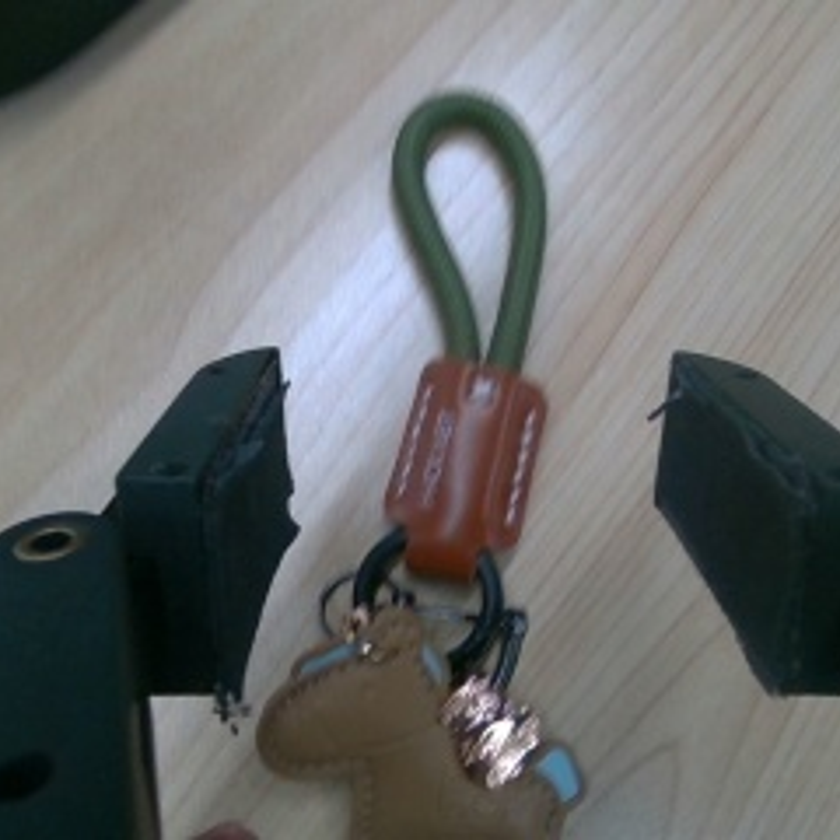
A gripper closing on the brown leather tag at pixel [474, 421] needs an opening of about 2.5 cm.
